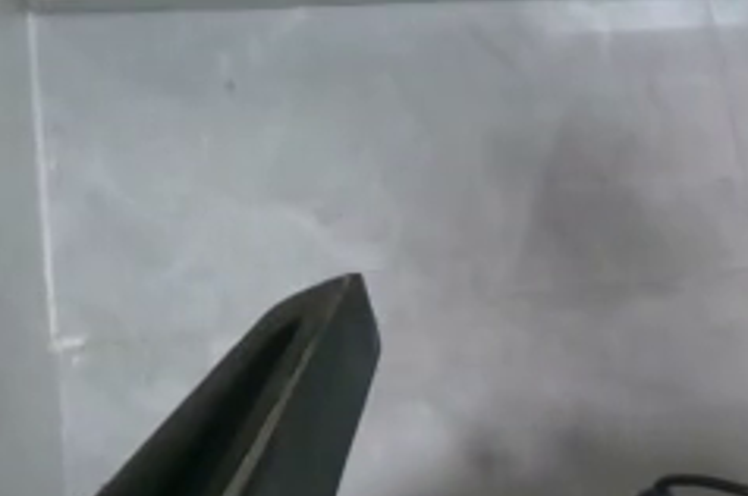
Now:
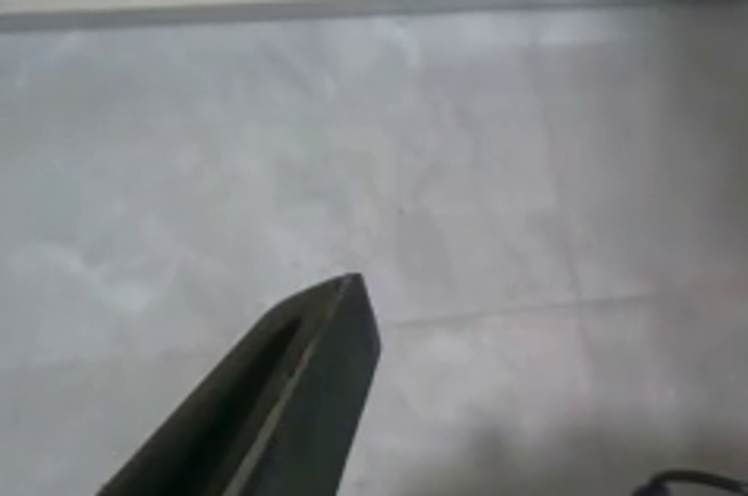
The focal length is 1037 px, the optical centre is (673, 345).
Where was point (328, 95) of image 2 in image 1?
[532, 70]
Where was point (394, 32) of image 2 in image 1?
[587, 13]
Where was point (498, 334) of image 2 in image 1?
[692, 296]
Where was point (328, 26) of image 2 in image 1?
[530, 5]
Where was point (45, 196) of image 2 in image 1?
[281, 161]
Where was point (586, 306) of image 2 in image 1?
out of view
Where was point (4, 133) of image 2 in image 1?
[243, 102]
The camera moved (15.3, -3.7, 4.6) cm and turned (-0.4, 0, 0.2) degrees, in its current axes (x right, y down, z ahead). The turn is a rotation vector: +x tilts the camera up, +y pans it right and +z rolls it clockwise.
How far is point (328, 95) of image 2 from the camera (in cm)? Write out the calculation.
In image 1: (532, 70)
Lens distortion: small
With the camera's turn undone = (532, 70) rotated by (0.4, 0, -0.2) degrees = (531, 63)
Parallax in x = 531 − 328 = 203 px
Pixels from centre = 531 − 673 = -142 px
Depth = (focal length × move right − pixels from centre × move ahead) / parallax = (1037 × 15.3 − (-142) × 4.6) / 203 = (15866.1 − (-653.2)) / 203 = 16519.3 / 203 = 81.4 cm
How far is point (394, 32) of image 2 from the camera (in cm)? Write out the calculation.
In image 1: (587, 13)
Lens distortion: small
With the camera's turn undone = (587, 13) rotated by (0.4, 0, -0.2) degrees = (586, 5)
Parallax in x = 586 − 394 = 192 px
Pixels from centre = 586 − 673 = -87 px
Depth = (focal length × move right − pixels from centre × move ahead) / parallax = (1037 × 15.3 − (-87) × 4.6) / 192 = (15866.1 − (-400.2)) / 192 = 16266.3 / 192 = 84.7 cm
